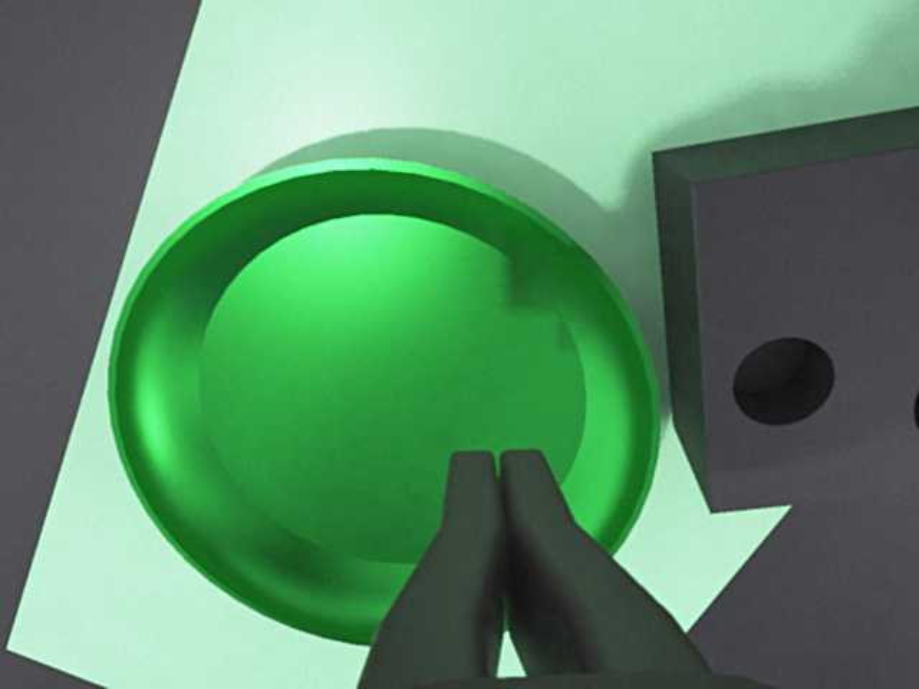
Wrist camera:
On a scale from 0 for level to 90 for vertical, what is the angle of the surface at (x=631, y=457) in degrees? 56
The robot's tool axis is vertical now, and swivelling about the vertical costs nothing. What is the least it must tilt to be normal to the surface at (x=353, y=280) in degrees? 0
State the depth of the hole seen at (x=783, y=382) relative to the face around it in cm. 1.7
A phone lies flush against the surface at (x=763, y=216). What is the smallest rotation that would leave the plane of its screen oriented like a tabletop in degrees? 0
